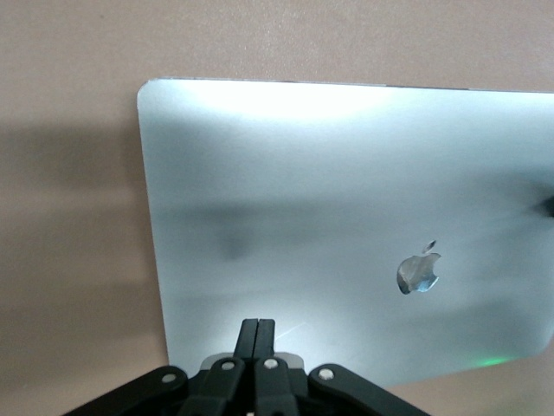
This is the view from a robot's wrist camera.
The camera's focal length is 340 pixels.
What distance is the silver lid seen at (346, 225) from the camera at, in m?
Answer:
approximately 0.201 m
What's the depth of the apple logo seen at (420, 271) in this frame, in m?
Answer:
approximately 0.227 m
Find which of pixel (170, 294) and pixel (175, 21) lies farther from the camera.
Answer:
pixel (170, 294)
From the camera, how far is pixel (480, 236), in m?
Answer:
approximately 0.231 m
